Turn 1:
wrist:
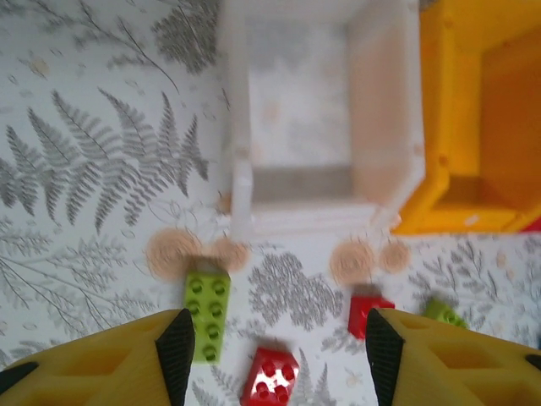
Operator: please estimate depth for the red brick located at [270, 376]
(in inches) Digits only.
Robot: 9.8
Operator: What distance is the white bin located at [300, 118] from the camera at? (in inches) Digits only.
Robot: 10.6
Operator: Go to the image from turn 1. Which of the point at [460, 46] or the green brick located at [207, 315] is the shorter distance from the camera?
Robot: green brick located at [207, 315]
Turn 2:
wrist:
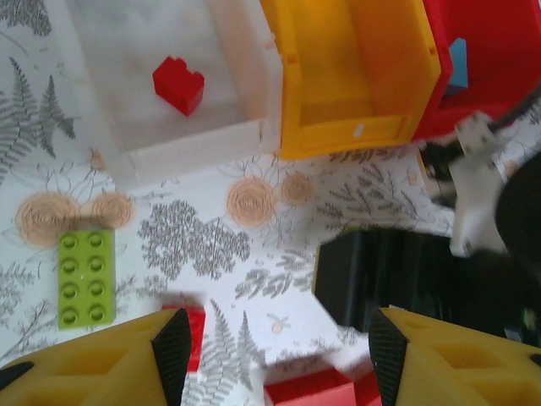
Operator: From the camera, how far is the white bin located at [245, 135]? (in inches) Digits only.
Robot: 9.3
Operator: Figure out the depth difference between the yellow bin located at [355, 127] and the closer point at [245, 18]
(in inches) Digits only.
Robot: 1.9
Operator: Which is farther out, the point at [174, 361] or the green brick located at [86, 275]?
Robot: green brick located at [86, 275]
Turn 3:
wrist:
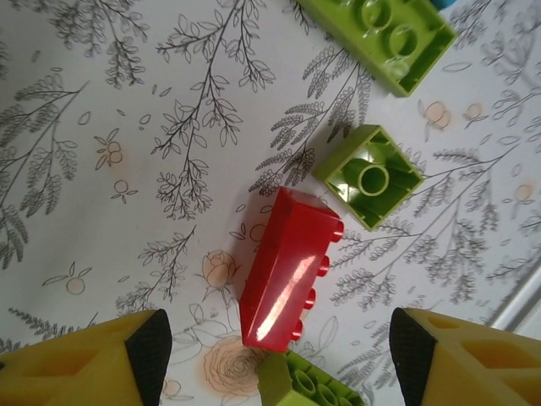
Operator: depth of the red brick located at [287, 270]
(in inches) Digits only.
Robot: 5.1
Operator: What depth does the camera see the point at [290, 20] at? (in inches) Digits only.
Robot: 5.3
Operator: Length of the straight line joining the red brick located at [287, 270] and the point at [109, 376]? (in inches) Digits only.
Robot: 3.0
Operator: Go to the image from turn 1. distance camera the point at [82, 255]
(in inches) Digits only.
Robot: 9.2
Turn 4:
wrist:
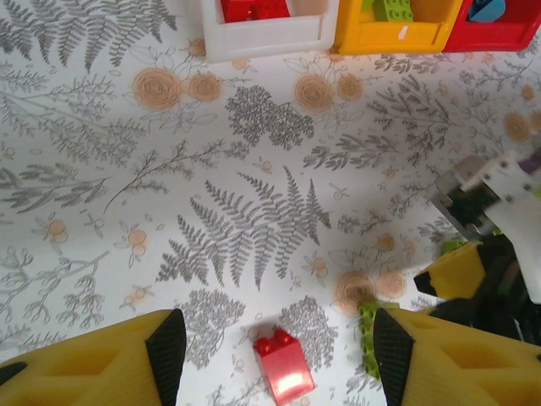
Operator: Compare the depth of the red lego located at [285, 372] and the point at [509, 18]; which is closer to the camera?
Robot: red lego located at [285, 372]
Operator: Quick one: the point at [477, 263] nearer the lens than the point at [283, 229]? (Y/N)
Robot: Y
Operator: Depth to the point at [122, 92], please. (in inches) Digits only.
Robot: 10.9
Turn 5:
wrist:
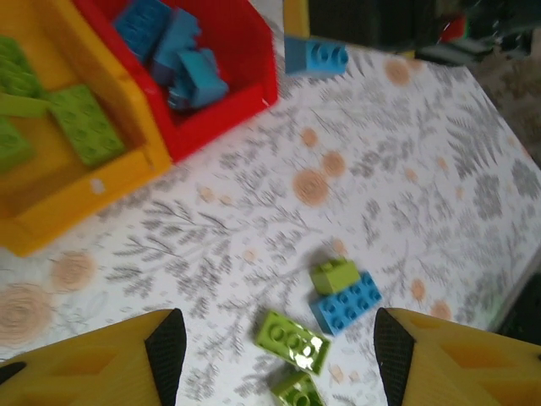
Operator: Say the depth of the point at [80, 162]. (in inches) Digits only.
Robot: 10.3
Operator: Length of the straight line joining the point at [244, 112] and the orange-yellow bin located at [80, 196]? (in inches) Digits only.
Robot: 5.8
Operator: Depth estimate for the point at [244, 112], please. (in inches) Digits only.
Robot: 11.5
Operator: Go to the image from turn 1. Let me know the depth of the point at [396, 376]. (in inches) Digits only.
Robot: 2.8
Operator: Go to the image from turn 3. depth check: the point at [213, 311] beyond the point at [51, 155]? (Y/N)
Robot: Y
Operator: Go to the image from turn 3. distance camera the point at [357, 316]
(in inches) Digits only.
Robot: 7.0
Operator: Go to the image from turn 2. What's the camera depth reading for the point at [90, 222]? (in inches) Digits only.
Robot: 9.4
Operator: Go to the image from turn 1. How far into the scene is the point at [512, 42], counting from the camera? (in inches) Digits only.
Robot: 10.9
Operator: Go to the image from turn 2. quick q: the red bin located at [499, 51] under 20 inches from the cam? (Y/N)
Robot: Y
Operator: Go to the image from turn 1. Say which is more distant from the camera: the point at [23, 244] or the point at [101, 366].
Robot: point at [23, 244]
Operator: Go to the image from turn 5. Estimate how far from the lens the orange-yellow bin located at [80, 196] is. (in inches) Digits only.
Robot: 8.8
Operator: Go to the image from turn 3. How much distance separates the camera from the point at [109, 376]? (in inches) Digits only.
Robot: 2.5
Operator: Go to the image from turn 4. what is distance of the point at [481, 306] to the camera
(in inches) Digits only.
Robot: 6.5
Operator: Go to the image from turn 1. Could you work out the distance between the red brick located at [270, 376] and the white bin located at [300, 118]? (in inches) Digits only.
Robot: 8.0
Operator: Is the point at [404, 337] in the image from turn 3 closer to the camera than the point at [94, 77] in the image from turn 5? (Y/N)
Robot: Y
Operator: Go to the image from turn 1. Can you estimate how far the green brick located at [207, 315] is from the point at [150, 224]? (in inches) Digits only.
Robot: 3.1
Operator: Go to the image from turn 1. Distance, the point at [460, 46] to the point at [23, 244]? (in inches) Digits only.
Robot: 15.1
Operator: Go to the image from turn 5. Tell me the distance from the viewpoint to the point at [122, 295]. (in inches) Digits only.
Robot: 10.0
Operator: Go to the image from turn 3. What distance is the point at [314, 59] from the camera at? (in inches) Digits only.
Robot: 5.5
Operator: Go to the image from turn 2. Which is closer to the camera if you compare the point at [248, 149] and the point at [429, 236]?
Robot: point at [429, 236]
